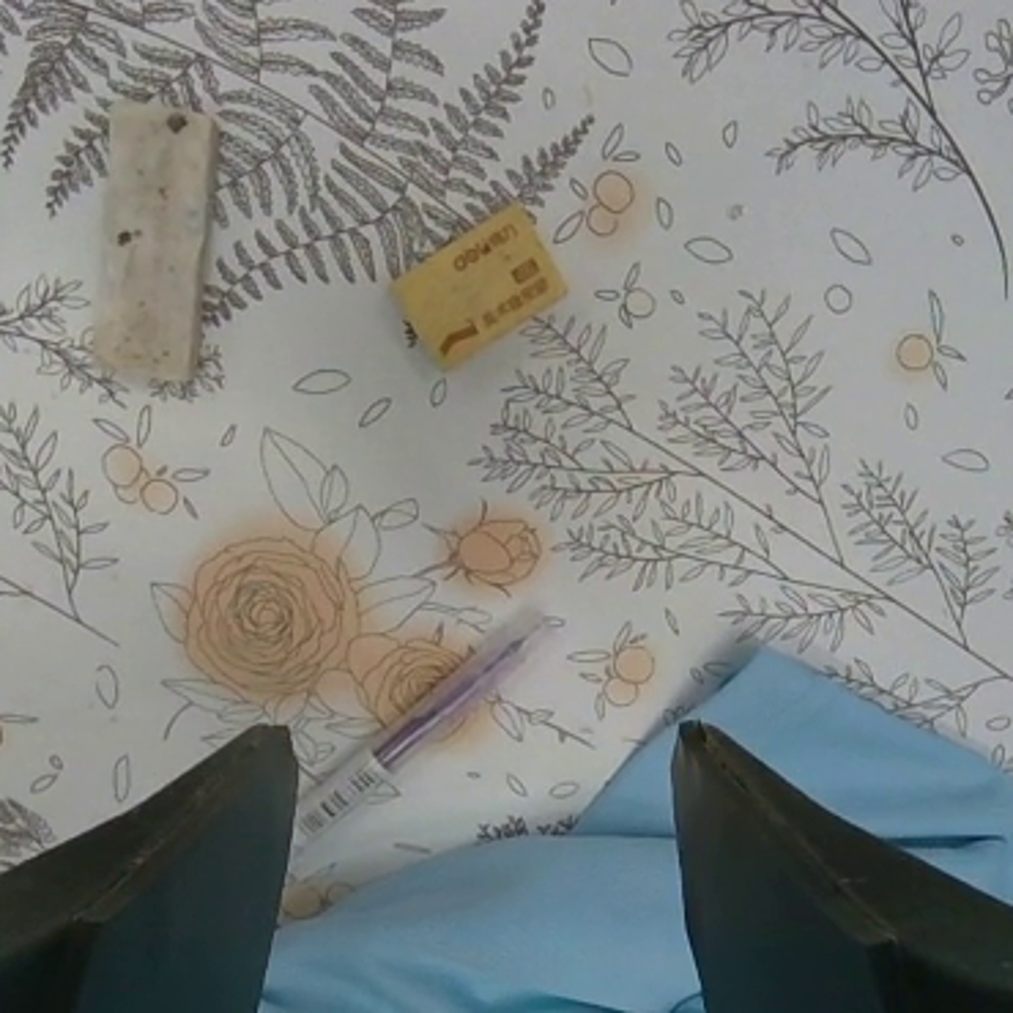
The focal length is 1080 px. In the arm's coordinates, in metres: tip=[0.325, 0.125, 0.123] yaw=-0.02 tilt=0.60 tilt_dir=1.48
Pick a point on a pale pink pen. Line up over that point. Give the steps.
Pale pink pen: at (505, 650)
Where the gripper would land: (463, 564)
Error right in the picture ≈ 0.009 m
Error up in the picture ≈ -0.021 m
Picture right, in the arm's axes = (cos(yaw), sin(yaw)) = (cos(-0.02), sin(-0.02)) = (1.000, -0.020)
Picture up, in the arm's axes = (-sin(yaw), cos(yaw)) = (0.020, 1.000)
Move = error right * picture right + error up * picture up = 0.009 * (1.000, -0.020) + (-0.021) * (0.020, 1.000) = (0.009, -0.021) m
Goal = tip + move = (0.325, 0.125) + (0.009, -0.021) = (0.334, 0.104) m
Distance to move = sqrt(0.009^2 + (-0.021)^2) = 0.023 m
Already lined up (within 0.02 m)? 0.023 >= 0.02, so no
